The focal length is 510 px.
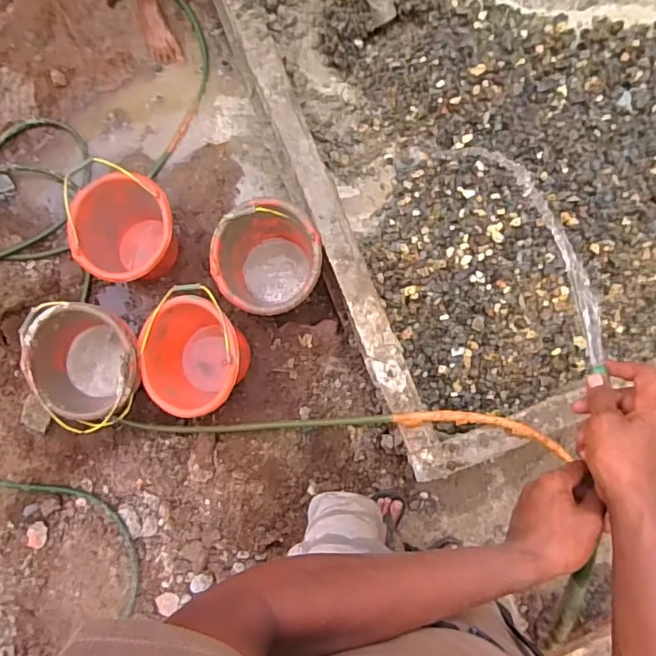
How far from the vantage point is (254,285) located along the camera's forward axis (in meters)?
1.518

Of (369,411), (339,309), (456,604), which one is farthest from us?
(339,309)

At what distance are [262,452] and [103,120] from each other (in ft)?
4.038

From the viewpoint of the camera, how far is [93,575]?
143.5 cm

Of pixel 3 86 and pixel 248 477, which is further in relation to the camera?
pixel 3 86

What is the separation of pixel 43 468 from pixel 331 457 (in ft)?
2.985

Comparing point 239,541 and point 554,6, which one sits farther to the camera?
point 554,6

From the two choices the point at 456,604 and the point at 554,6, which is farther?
the point at 554,6

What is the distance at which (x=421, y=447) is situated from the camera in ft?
3.907

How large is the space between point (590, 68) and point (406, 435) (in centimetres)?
110.5

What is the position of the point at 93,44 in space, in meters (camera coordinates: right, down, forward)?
(-0.798, -0.945, 1.831)

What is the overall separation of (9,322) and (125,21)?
1.100 m

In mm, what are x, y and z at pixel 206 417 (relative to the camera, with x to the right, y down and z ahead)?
(-353, 266, 1456)

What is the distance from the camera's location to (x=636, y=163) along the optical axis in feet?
4.626

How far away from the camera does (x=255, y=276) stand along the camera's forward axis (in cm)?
153.3

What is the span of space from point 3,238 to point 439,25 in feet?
4.729

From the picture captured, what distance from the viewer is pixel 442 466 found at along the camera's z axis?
46.66 inches

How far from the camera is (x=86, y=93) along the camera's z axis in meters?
1.793

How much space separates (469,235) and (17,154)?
148.8 centimetres

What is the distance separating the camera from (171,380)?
4.603 feet

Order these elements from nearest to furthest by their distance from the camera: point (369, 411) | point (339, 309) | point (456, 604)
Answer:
point (456, 604)
point (369, 411)
point (339, 309)

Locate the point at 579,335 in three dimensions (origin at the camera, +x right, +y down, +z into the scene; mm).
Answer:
(620, 28, 1298)

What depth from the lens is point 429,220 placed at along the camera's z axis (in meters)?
1.369
